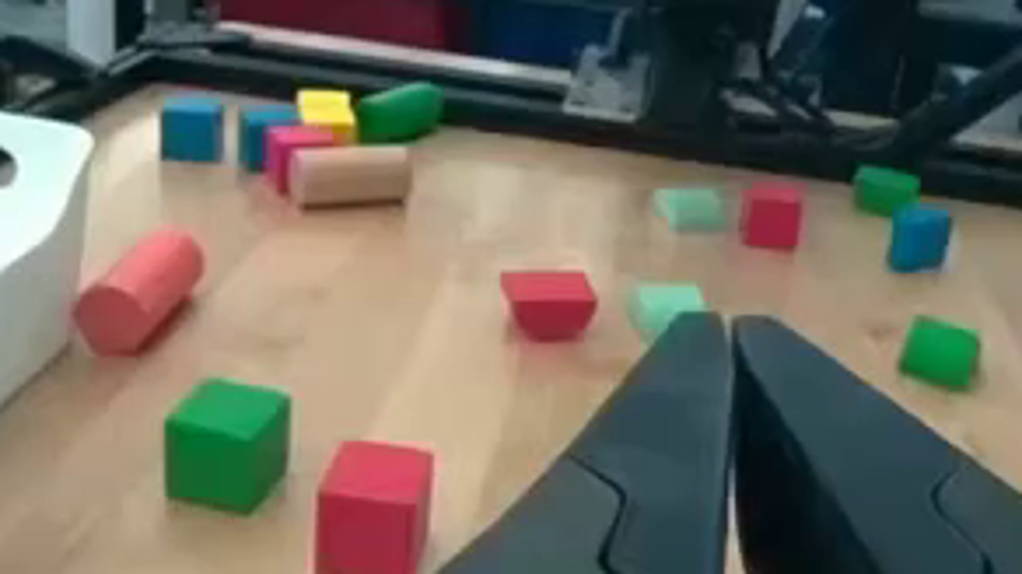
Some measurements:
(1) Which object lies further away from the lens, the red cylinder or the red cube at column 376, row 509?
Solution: The red cylinder, by depth.
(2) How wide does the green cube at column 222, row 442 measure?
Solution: 38 millimeters or so.
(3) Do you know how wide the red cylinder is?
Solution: The red cylinder: about 34 millimeters.
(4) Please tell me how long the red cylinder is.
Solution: Maybe 58 millimeters.
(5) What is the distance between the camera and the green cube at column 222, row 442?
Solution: Somewhere near 359 millimeters.
